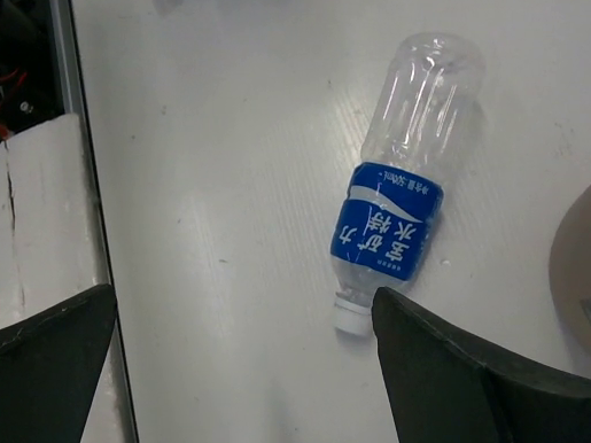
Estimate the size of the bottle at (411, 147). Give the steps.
True span: about 21.2 cm
Edge pixels: (348, 331), (451, 35)
Span in the image = sqrt((451 - 348)^2 + (331 - 35)^2) = 313 px
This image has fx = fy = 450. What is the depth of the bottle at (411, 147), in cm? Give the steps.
Distance = focal length * true span / span in the image = 450 * 21.2 / 313 = 30.5 cm
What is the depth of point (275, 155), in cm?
39.1
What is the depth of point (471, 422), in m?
0.080
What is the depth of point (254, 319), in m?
0.368
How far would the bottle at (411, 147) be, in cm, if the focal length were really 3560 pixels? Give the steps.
Distance = focal length * true span / span in the image = 3560 * 21.2 / 313 = 241.1 cm
